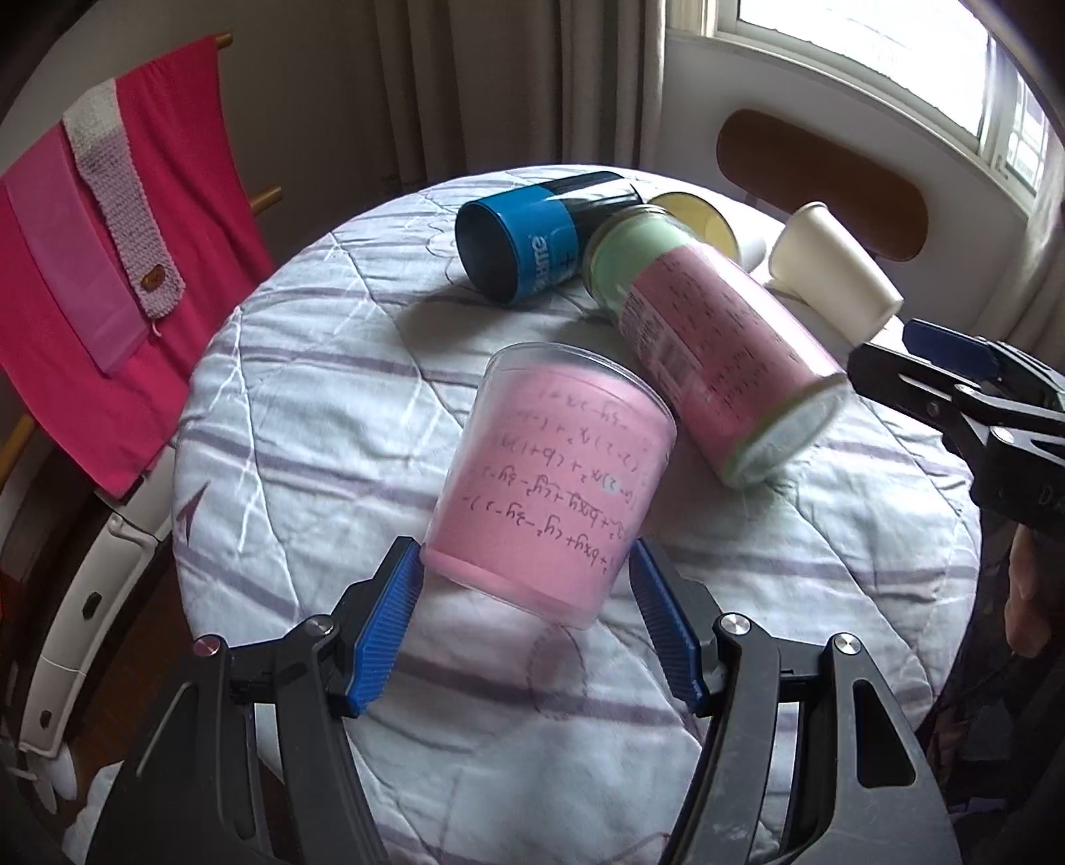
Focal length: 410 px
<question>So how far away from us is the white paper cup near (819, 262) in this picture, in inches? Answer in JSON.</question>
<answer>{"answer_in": 8}</answer>
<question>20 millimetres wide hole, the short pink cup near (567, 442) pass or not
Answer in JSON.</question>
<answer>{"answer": false}</answer>
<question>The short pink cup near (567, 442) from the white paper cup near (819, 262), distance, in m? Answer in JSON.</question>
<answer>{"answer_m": 0.23}</answer>
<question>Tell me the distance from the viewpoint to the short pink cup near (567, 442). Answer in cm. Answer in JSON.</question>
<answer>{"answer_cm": 10}</answer>
